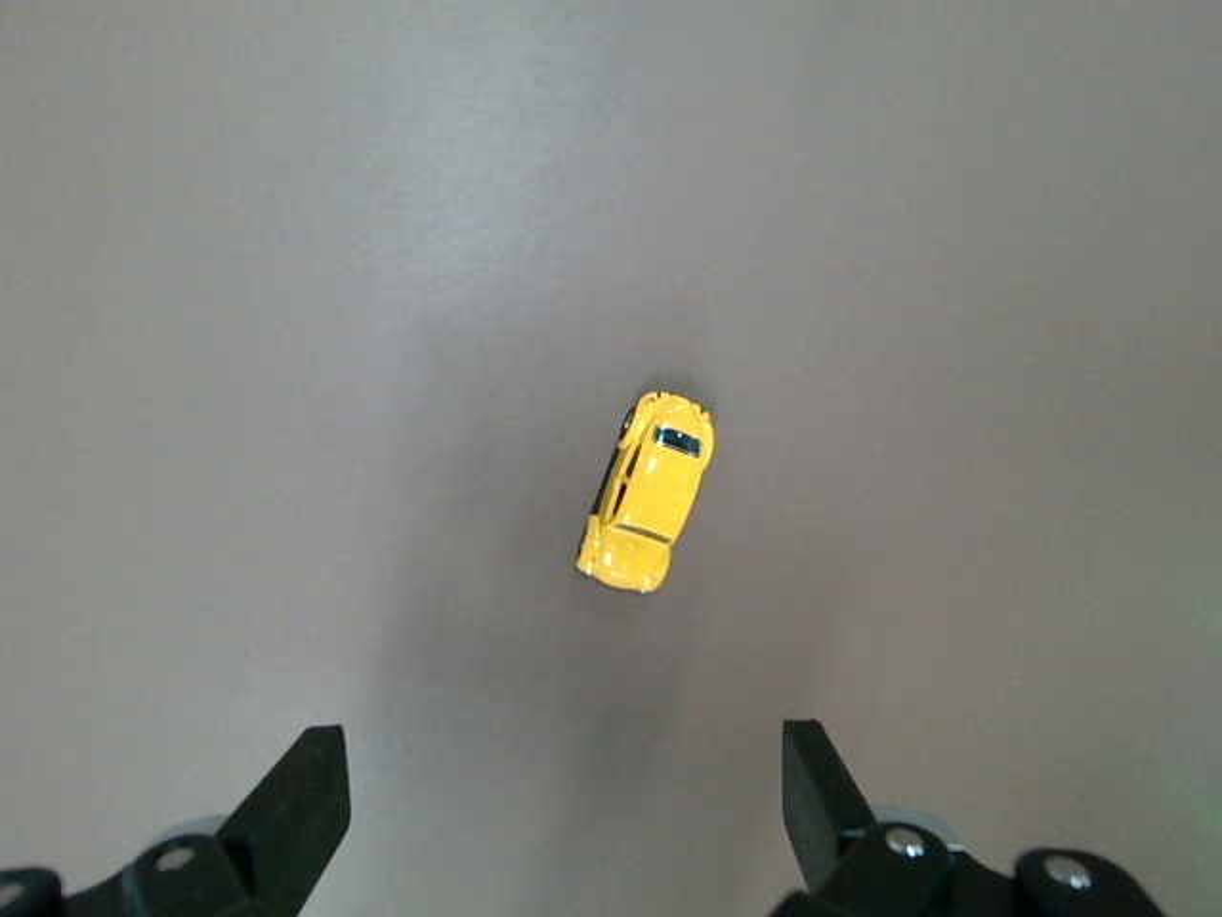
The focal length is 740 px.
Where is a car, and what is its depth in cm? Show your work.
Pixel: (650, 490)
Edges: (613, 587), (683, 397)
Span in the image = sqrt((683 - 613)**2 + (587 - 397)**2) = 202 px
Real span ~ 10.7 cm
Distance from the camera = focal length * real span / span in the image = 740 * 10.7 / 202 = 39.2 cm
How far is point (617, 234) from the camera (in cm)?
38.1
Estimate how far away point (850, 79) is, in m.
0.382
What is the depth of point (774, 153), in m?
0.384
